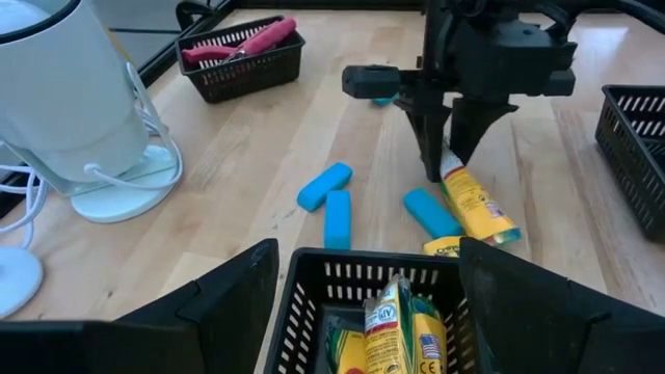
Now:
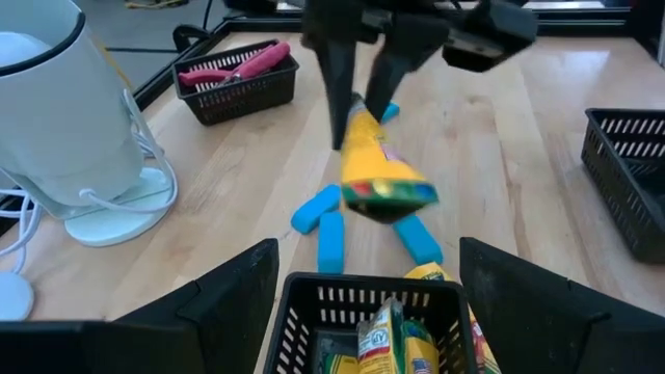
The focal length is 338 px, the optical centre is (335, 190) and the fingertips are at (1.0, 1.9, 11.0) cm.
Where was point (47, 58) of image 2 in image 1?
[46, 26]
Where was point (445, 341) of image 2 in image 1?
[453, 318]
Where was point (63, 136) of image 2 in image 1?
[66, 109]
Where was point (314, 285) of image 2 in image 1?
[321, 261]
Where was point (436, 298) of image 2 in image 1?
[445, 275]
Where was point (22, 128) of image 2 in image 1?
[23, 99]
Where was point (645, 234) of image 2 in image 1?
[660, 213]
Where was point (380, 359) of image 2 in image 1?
[388, 334]
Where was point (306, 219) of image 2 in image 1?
[312, 197]
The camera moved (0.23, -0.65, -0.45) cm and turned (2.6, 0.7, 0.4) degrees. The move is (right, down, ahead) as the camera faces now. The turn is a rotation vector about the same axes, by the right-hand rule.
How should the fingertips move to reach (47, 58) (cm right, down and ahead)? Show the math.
Match in image 1: (46, 26)
Lens distortion: small
Without the rotation = (46, 26) rotated by (-2.6, -0.7, -0.4) degrees = (44, 45)
Parallax in y = 45 - 58 = -13 px
Pixels from centre = 45 - 190 = -145 px
Depth = (focal length × move down - pixels from centre × move ahead) / parallax = (338 × (-0.65) - (-145) × (-0.45)) / (-13) = (-219.7 - 65.25) / (-13) = -284.95 / (-13) = 21.9 cm
Right of the camera ≈ -18.9 cm
Down from the camera ≈ -8.7 cm
Offset = (right, down, depth) - fingertips = (-18.9, -8.7, 21.9) - (1.0, 1.9, 11.0) = (-19.9, -10.6, 10.9) cm
Between the fingers? no
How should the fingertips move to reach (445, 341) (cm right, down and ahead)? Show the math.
Match in image 1: (453, 318)
Lens distortion: small
Without the rotation = (453, 318) rotated by (-2.6, -0.7, -0.4) degrees = (451, 334)
Parallax in y = 334 - 341 = -7 px, too small to triangulate
Depth by eye ≈ 21.7 cm
Right of the camera = (x - centre x) × depth / focal length = (445 - 335) × 21.7 / 338 = 7.1 cm
Down from the camera = (y - centre y) × depth / focal length = (341 - 190) × 21.7 / 338 = 9.7 cm
Offset = (right, down, depth) - fingertips = (7.1, 9.7, 21.7) - (1.0, 1.9, 11.0) = (6.1, 7.8, 10.7) cm
Between the fingers? no
